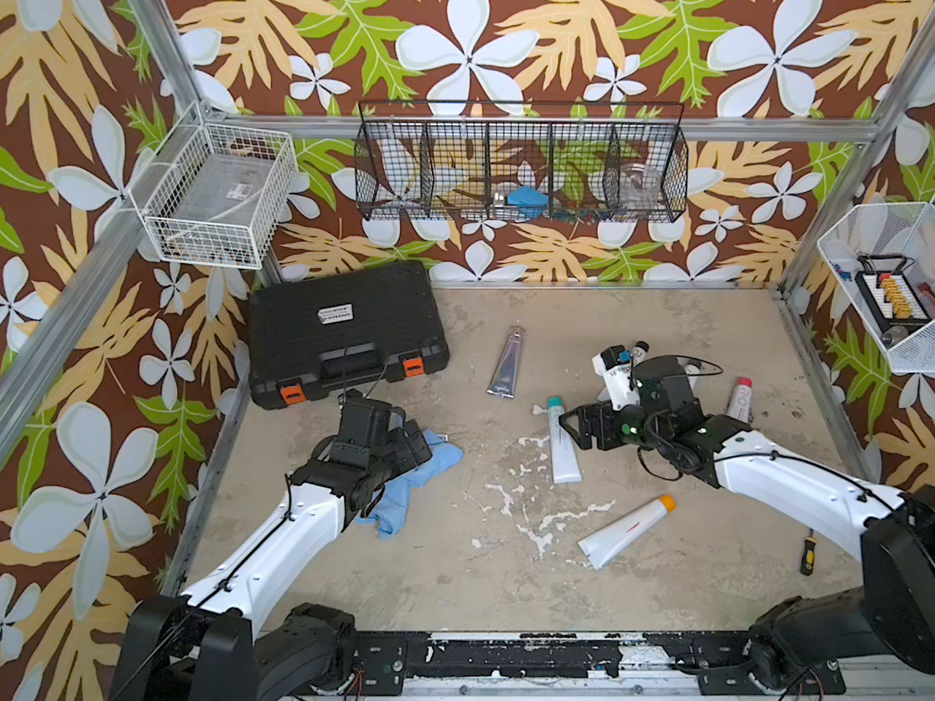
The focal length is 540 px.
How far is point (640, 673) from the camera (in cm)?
76.2
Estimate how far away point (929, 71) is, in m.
0.860
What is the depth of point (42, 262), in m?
0.633
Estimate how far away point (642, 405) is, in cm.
71.2
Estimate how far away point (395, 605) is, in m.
0.812
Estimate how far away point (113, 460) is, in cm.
74.6
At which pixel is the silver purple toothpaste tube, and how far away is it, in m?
(502, 384), 1.057 m
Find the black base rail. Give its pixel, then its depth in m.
(718, 662), 0.757 m
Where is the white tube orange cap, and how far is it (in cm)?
(600, 544), 85.7 cm
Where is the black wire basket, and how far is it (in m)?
(472, 160), 1.004 m
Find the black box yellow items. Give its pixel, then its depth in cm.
(897, 306), 82.4 cm
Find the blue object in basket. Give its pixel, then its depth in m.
(531, 201), 0.960 m
